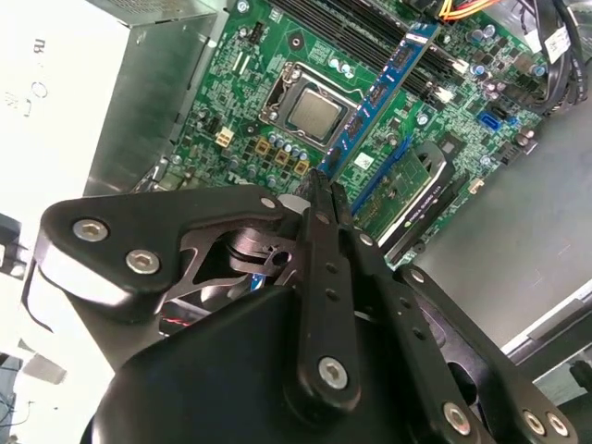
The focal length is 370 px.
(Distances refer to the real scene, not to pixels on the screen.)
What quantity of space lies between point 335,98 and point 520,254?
0.173m

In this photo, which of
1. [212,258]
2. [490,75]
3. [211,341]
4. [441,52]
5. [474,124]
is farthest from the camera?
[474,124]

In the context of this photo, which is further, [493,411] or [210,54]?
[210,54]

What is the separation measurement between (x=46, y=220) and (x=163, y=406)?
4.4 cm

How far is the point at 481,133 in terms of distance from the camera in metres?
0.291

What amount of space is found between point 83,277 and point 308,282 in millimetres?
47

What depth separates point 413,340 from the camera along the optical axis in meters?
0.083

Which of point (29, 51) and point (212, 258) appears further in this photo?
point (29, 51)

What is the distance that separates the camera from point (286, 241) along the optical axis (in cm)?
12.4

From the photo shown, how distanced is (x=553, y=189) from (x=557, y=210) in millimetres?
19

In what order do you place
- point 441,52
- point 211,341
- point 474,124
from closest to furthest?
1. point 211,341
2. point 441,52
3. point 474,124

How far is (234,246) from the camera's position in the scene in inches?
4.49

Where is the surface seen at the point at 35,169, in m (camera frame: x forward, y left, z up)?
(0.167, 0.119, 0.023)

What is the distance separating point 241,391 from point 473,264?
0.270 metres

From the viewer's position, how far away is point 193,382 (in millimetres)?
60

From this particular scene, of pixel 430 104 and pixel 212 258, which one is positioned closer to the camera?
pixel 212 258

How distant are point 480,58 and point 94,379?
11.71 inches

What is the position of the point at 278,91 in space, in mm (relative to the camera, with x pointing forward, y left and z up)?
(280, 12, 98)

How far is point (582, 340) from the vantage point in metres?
0.186

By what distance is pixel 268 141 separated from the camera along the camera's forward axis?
0.994 ft

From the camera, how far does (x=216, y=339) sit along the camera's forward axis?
2.75 inches

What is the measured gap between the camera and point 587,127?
0.245m

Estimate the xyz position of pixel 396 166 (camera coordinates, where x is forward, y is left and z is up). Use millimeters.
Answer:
(288, -80, 42)
